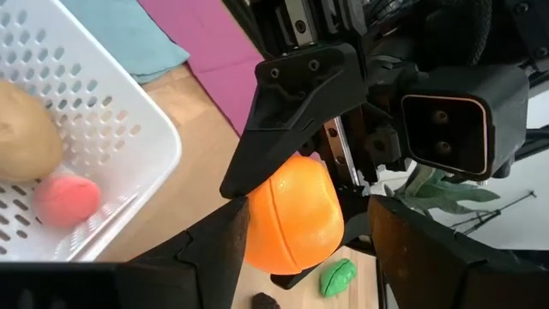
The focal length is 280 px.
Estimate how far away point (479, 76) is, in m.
0.132
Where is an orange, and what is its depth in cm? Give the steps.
Location: (296, 218)
Edges: (293, 273), (298, 156)
Size in the image = √((298 − 293)² + (273 − 156)²) = 117 px
Real size ≈ 5.0 cm
Distance from the camera = focal length × real size ÷ size in the image = 280 × 5.0 ÷ 117 = 12.0 cm
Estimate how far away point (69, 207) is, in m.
0.157
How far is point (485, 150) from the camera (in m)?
0.133
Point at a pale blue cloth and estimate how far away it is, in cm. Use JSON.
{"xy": [117, 21], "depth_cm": 29.3}
